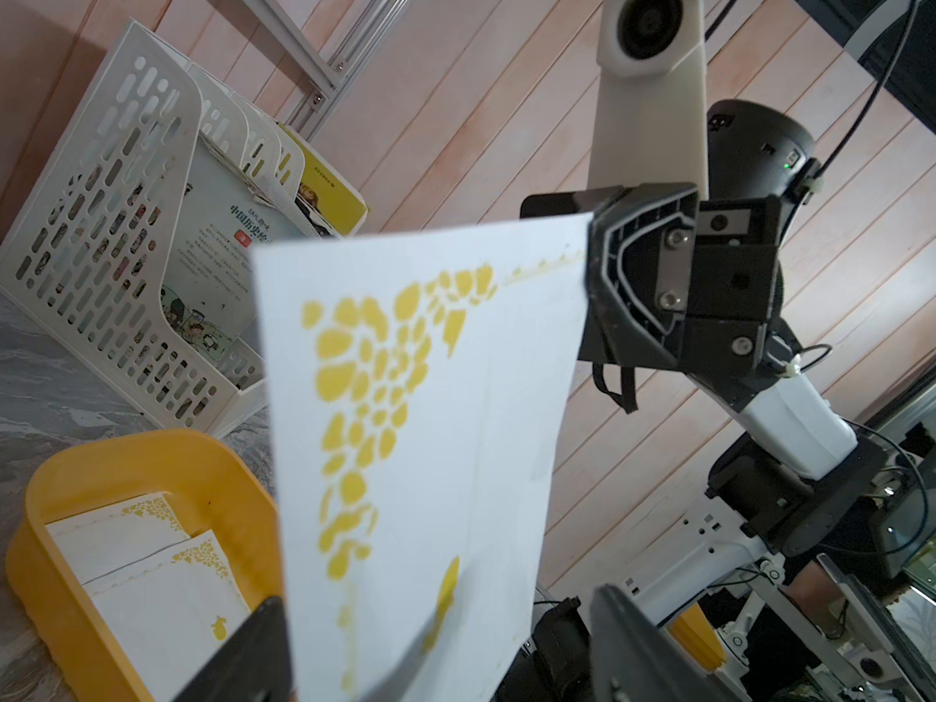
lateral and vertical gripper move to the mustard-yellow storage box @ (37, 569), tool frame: left by 0.23 meters, down by 0.12 meters
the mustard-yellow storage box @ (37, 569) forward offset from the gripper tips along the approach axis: 0.11 meters
